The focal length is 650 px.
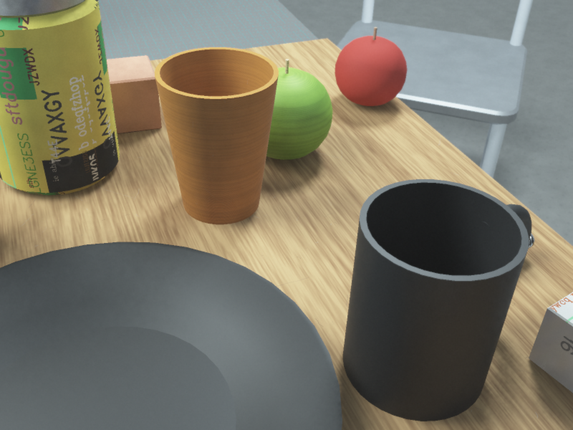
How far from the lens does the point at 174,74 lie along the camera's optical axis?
16.01 inches

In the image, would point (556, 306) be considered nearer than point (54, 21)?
Yes

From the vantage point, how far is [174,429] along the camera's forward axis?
0.965 feet

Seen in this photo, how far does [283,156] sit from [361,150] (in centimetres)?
7.0

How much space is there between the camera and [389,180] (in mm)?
473

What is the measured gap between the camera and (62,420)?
0.972 ft

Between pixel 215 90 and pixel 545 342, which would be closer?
pixel 545 342

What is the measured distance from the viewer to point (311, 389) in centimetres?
29.6

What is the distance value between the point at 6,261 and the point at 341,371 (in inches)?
8.24

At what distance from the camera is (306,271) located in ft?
1.280

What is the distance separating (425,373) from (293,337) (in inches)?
2.64

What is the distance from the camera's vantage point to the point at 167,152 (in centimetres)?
49.5

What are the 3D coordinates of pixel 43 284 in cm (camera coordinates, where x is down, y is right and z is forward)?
(3.7, -13.0, 34.9)

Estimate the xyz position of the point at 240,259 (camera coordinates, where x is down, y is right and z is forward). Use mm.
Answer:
(27, -28, 397)

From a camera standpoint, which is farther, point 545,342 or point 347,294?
point 347,294

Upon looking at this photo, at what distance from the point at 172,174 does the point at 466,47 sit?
1.289 m

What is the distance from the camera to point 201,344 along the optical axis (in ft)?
1.097
